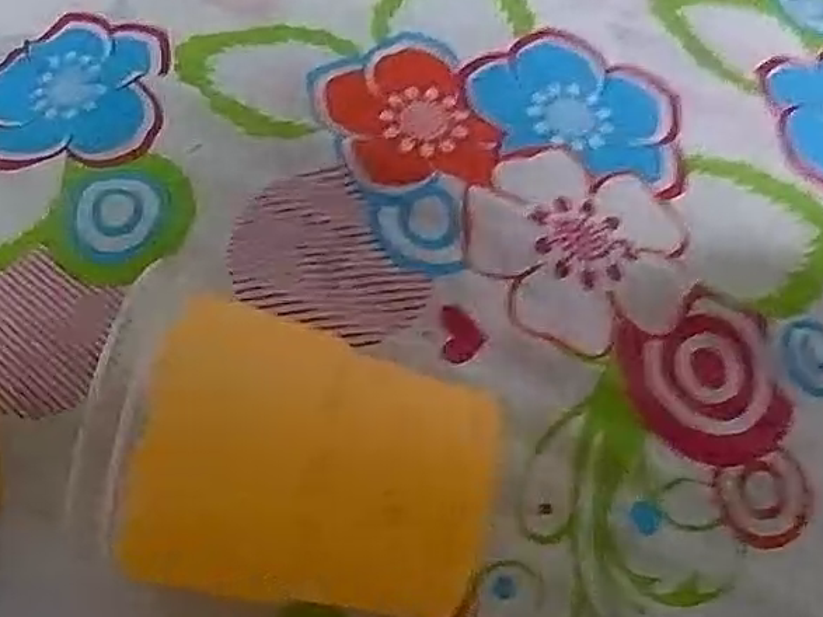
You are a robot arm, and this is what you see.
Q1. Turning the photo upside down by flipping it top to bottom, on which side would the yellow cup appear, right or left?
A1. left

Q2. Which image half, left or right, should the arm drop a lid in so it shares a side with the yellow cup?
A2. left

